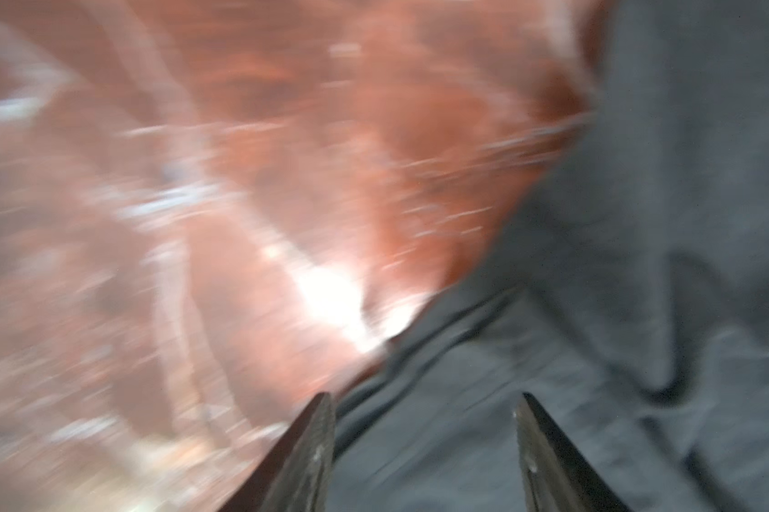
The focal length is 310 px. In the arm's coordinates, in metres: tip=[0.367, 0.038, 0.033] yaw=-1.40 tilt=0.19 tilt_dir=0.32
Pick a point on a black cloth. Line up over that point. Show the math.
Black cloth: at (661, 299)
Going straight down, the gripper lands at: (426, 360)
Error right in the picture ≈ 0.083 m
Error up in the picture ≈ 0.026 m
Picture right, in the arm's axes = (cos(yaw), sin(yaw)) = (cos(-1.40), sin(-1.40)) = (0.170, -0.985)
Picture up, in the arm's axes = (-sin(yaw), cos(yaw)) = (0.985, 0.170)
Move = error right * picture right + error up * picture up = 0.083 * (0.170, -0.985) + 0.026 * (0.985, 0.170) = (0.040, -0.077) m
Target = tip + move = (0.367, 0.038) + (0.040, -0.077) = (0.407, -0.039) m
Length of the move = sqrt(0.040^2 + (-0.077)^2) = 0.087 m
Lined up before moving (within 0.02 m)? 0.087 >= 0.02, so no
